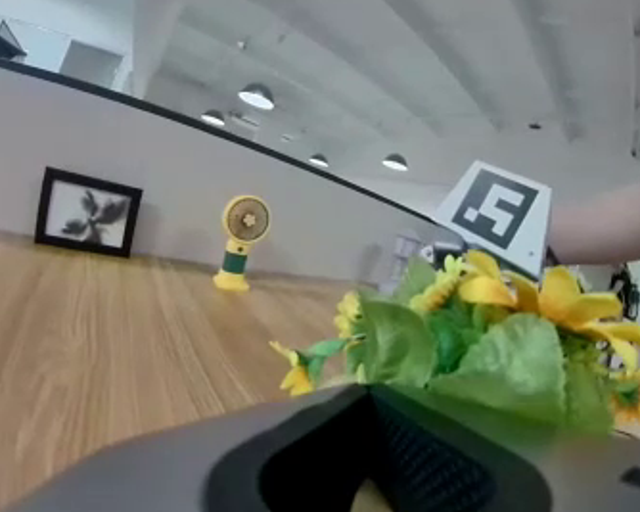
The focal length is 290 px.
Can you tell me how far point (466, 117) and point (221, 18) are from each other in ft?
14.680

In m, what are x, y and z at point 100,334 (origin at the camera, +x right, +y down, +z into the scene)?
(-0.198, 0.071, 0.230)

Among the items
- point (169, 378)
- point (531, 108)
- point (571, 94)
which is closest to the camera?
point (169, 378)

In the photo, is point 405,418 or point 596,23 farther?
point 596,23

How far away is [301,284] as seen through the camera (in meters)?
0.603

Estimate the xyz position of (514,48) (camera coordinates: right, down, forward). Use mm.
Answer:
(2278, -2534, 2521)

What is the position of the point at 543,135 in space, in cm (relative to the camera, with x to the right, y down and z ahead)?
(392.2, -217.0, 396.7)

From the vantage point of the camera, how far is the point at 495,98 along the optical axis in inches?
143.78

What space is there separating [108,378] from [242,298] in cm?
25.8

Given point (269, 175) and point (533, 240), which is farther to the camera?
point (269, 175)

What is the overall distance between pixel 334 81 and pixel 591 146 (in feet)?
15.441

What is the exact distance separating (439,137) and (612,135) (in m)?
3.211

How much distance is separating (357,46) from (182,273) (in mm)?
4543

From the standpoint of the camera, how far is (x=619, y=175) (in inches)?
122.03

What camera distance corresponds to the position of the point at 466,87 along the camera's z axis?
12.153ft

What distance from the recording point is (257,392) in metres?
0.231

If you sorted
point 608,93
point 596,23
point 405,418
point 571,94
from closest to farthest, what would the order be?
1. point 405,418
2. point 596,23
3. point 608,93
4. point 571,94

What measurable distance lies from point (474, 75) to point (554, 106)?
52.25 inches

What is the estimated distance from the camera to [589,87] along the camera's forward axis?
2.384m

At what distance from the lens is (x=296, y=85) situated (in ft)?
16.774

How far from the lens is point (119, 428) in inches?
5.79

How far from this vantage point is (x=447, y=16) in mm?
2537
